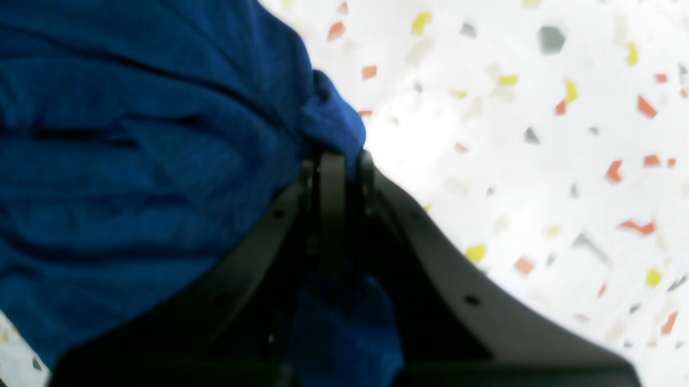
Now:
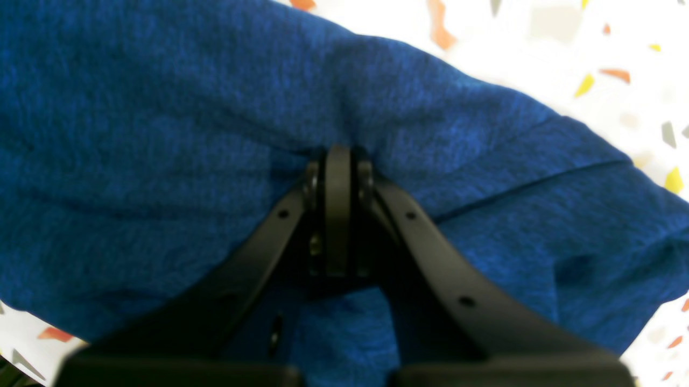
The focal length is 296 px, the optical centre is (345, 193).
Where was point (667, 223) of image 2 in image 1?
out of view
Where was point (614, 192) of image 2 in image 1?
out of view
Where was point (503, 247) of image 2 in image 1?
out of view
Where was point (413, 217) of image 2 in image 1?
on the gripper
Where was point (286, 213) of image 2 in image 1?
on the gripper
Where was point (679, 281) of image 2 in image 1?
out of view
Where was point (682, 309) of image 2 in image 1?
out of view
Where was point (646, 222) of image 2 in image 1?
out of view
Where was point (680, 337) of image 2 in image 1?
out of view
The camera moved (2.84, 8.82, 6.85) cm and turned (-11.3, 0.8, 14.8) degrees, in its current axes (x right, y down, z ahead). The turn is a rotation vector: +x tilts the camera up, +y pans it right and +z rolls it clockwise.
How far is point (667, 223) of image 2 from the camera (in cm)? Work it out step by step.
Match in image 1: out of view, so can't triangulate
Depth by eye ≈ 10.6 cm
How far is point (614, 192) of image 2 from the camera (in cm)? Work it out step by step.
Match in image 1: out of view, so can't triangulate
Depth by eye ≈ 10.6 cm
